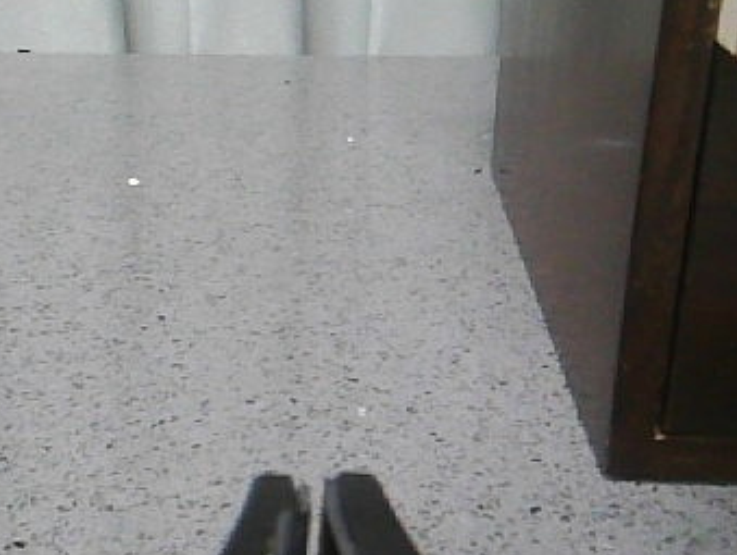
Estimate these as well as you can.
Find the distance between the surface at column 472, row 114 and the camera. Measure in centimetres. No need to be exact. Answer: 61 cm
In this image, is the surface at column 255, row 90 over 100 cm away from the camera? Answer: no
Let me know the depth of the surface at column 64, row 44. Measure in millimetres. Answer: 722 mm
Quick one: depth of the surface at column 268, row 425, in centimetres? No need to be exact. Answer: 31 cm
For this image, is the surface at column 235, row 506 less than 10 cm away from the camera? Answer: no
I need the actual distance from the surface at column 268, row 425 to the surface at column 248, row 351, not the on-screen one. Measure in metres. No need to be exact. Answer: 0.05 m
